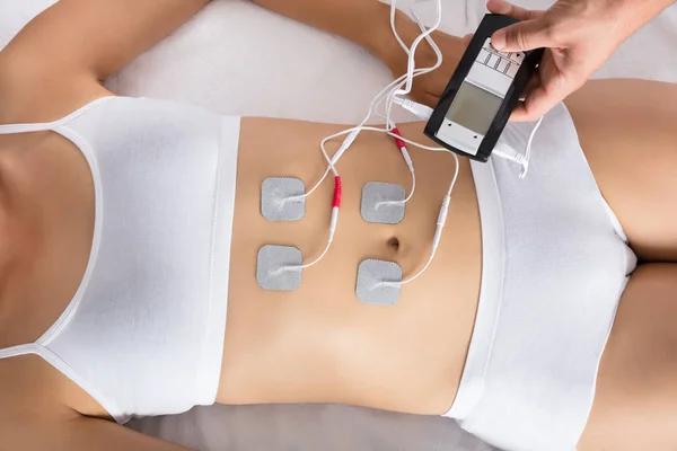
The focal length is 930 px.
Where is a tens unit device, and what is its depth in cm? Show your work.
Position in the image: (481, 94)
Edge pixels: (454, 151), (516, 20)
Size in the image = √((516 − 454)² + (151 − 20)²) = 145 px
Actual size ≈ 12.3 cm
Distance = focal length × actual size ÷ size in the image = 930 × 12.3 ÷ 145 = 78.9 cm
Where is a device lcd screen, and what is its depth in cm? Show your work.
Position in the image: (474, 108)
Edge pixels: (451, 103), (498, 112)
Size in the image = √((498 − 451)² + (112 − 103)²) = 48 px
Actual size ≈ 4.0 cm
Distance = focal length × actual size ÷ size in the image = 930 × 4.0 ÷ 48 = 77.5 cm
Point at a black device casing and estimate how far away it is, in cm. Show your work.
Position in the image: (463, 74)
Edge pixels: (456, 152), (512, 18)
Size in the image = √((512 − 456)² + (152 − 18)²) = 145 px
Actual size ≈ 12.3 cm
Distance = focal length × actual size ÷ size in the image = 930 × 12.3 ÷ 145 = 78.9 cm
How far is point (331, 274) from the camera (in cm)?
80.5
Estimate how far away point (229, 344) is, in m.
0.804
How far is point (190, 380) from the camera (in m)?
0.808
